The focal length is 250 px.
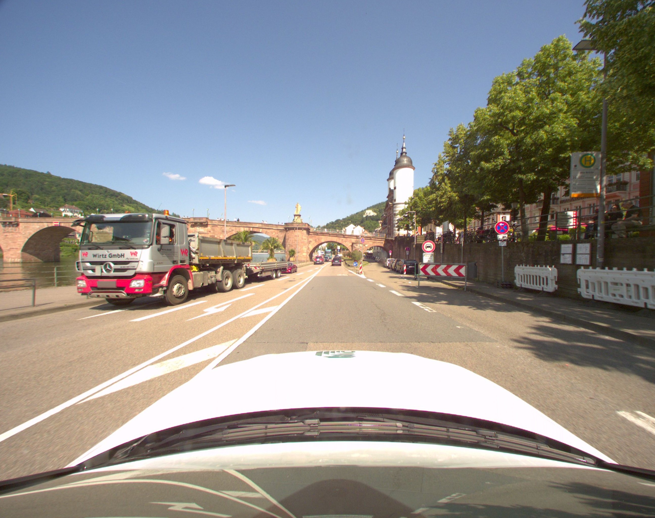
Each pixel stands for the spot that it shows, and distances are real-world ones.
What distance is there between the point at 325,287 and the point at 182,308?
6888 millimetres

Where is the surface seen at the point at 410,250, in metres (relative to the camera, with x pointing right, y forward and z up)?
(11.79, 37.03, 1.08)

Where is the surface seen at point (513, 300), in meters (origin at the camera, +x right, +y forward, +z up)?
(5.82, 7.85, -1.35)

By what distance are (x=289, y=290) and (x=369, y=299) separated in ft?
14.5

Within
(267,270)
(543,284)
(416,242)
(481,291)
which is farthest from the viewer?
(416,242)

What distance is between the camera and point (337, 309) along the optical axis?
724 centimetres

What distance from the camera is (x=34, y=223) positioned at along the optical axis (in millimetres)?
69188

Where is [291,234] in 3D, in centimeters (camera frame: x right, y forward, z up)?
(-998, 6064, 552)

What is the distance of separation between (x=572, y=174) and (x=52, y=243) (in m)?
116

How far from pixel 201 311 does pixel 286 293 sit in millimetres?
4033

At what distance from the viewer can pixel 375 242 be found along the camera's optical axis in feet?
212

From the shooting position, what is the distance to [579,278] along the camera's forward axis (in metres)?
7.25

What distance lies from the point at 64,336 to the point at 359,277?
51.8 feet

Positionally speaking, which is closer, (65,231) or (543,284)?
(543,284)

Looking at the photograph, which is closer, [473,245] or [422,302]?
[422,302]

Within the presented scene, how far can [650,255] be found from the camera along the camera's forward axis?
5.86 metres

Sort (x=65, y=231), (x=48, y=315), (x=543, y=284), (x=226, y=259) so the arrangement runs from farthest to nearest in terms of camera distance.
1. (x=65, y=231)
2. (x=226, y=259)
3. (x=543, y=284)
4. (x=48, y=315)

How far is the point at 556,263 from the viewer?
865 centimetres

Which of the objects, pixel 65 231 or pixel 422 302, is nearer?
pixel 422 302

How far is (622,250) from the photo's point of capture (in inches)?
254

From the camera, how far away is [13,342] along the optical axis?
494 cm

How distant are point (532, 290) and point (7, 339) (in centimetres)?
1547

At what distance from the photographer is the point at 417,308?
24.2ft
